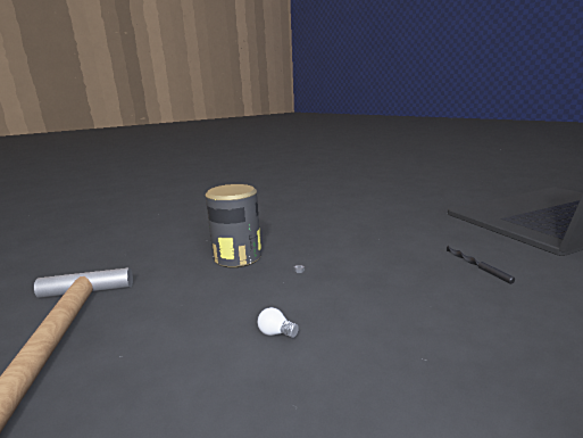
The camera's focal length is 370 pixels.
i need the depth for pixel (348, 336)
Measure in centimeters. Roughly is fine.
38
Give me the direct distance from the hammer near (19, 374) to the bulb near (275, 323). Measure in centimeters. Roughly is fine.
22
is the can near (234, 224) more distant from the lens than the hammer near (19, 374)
yes
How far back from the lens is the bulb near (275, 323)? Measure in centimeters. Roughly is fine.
37
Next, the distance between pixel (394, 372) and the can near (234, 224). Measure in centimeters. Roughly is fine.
29
